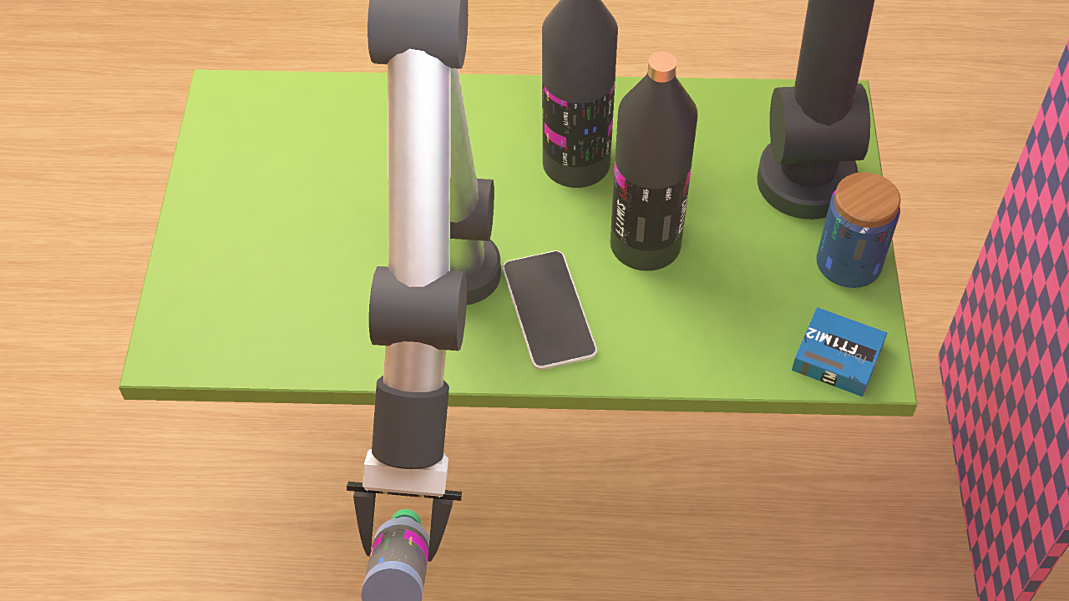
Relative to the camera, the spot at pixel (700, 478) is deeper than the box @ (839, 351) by 2 feet.
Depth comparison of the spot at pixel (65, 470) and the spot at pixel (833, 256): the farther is the spot at pixel (65, 470).
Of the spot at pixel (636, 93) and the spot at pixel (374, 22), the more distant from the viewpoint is the spot at pixel (636, 93).
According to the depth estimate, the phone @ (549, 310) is 5 feet from the camera.
